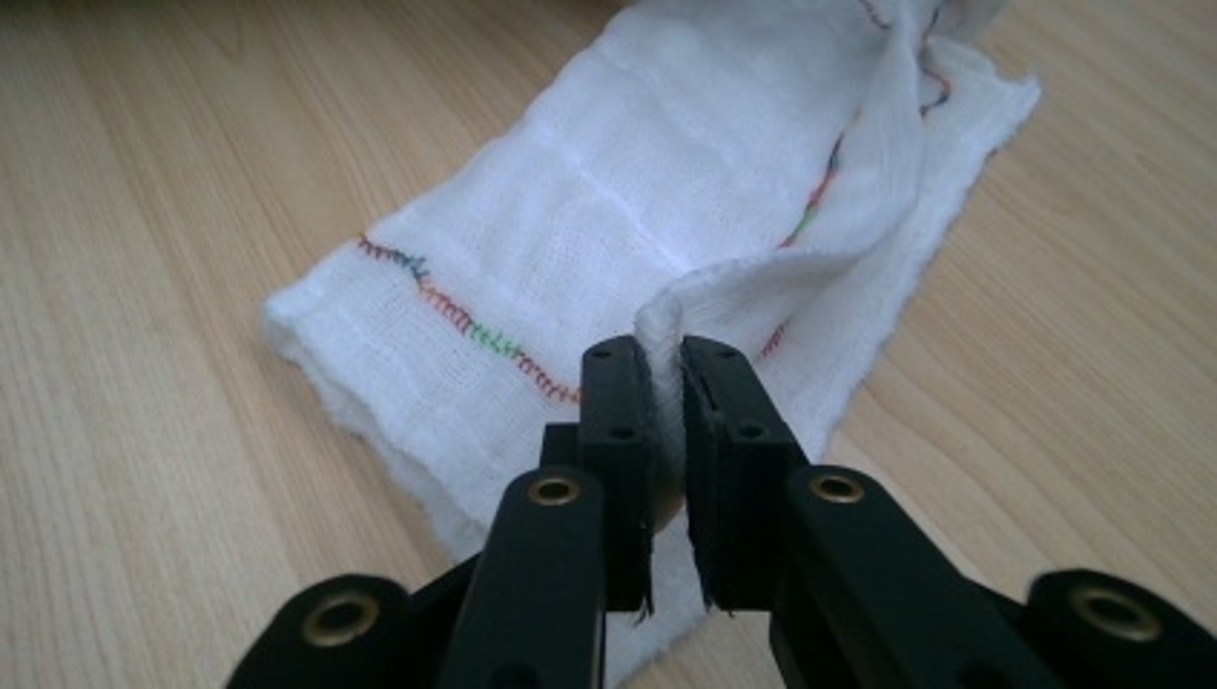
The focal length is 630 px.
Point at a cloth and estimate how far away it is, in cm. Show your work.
Position in the image: (716, 193)
Endpoints: (558, 78), (836, 418)
Span in pixels = √((836 − 558)² + (418 − 78)²) = 439 px
Physical span ≈ 12.9 cm
Depth = focal length × physical span / span in pixels = 630 × 12.9 / 439 = 18.5 cm
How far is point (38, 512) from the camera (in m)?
0.127
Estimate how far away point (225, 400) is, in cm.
14.4
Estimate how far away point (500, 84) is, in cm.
21.4
